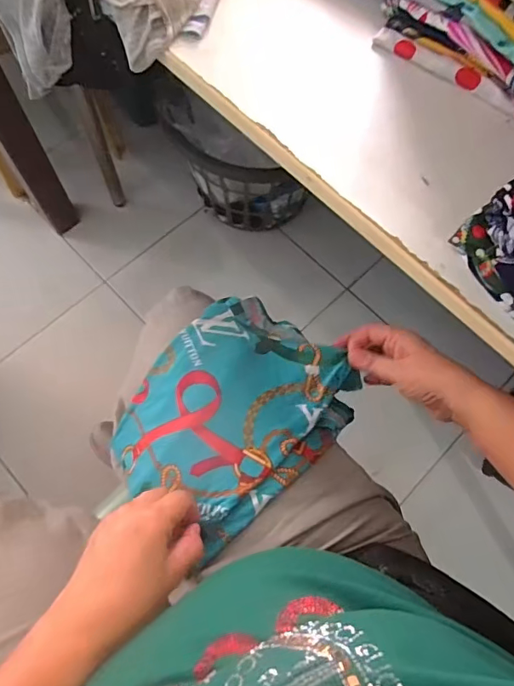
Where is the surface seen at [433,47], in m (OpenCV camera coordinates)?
(0.158, -0.264, 0.430)

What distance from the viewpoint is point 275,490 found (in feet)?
1.417

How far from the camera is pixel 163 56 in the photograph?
0.443 metres

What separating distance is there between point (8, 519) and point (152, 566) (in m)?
0.240

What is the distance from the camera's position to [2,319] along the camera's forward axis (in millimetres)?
1098

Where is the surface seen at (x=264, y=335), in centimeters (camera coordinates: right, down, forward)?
(0.7, -0.7, 49.8)

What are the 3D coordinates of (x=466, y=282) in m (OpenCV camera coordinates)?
(0.159, -0.046, 0.365)

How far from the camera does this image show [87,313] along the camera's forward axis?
1078 mm

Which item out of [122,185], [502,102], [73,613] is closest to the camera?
[73,613]

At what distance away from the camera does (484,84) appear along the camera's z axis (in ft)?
1.385

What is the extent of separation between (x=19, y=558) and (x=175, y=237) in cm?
76.8

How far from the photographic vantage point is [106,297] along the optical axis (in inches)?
42.66

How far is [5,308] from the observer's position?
3.668 ft

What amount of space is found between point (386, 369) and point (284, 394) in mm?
101

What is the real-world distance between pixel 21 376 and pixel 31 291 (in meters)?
0.233

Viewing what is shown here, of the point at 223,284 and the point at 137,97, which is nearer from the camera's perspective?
the point at 137,97

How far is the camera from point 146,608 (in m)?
0.343

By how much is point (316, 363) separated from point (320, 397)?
3.4 cm

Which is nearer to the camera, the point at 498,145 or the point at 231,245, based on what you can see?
the point at 498,145

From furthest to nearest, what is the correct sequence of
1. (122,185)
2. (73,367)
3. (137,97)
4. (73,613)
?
(122,185) → (73,367) → (137,97) → (73,613)

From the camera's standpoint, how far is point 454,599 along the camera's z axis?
0.392 metres

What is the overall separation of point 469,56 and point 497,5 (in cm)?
4.4

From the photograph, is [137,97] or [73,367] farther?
[73,367]
